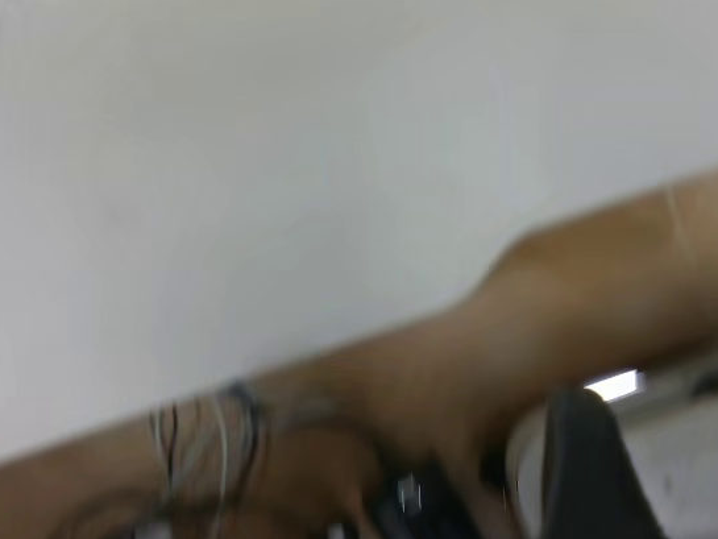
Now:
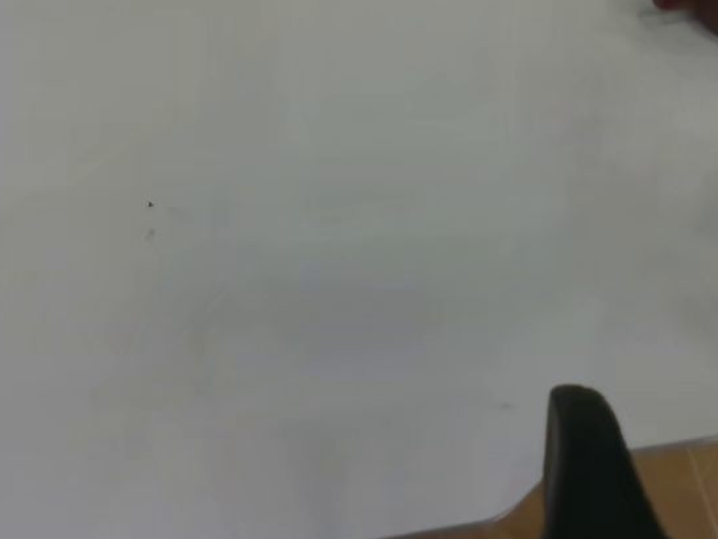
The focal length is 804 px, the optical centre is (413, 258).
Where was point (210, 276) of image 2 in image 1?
[86, 85]
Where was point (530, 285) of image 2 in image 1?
[462, 42]
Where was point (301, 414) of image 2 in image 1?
[229, 232]
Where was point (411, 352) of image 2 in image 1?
[338, 144]
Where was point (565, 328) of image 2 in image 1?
[507, 89]
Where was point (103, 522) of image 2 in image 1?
[45, 375]
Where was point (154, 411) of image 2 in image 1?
[66, 253]
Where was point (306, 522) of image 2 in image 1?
[258, 341]
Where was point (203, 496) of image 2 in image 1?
[144, 332]
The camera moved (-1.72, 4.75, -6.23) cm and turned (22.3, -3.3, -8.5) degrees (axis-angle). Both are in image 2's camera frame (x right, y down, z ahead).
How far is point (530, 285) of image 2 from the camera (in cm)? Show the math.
Match in image 1: (462, 42)
Lens distortion: small
Without the rotation = (462, 42) rotated by (-22.3, 3.3, 8.5) degrees = (515, 372)
Parallax in y = 372 - 285 = 87 px
Pixels from centre = 372 - 258 = 114 px
Depth = (focal length * move down - pixels from centre * move ahead) / parallax = (804 * 4.75 - 114 * (-6.23)) / 87 = (3819 - (-710.22)) / 87 = 4529.22 / 87 = 52.1 cm
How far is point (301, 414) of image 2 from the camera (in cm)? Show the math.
Match in image 1: (229, 232)
Lens distortion: small
Without the rotation = (229, 232) rotated by (-22.3, 3.3, 8.5) degrees = (250, 529)
Parallax in y = 529 - 414 = 115 px
Pixels from centre = 529 - 258 = 271 px
Depth = (focal length * move down - pixels from centre * move ahead) / parallax = (804 * 4.75 - 271 * (-6.23)) / 115 = (3819 - (-1688.33)) / 115 = 5507.33 / 115 = 47.9 cm
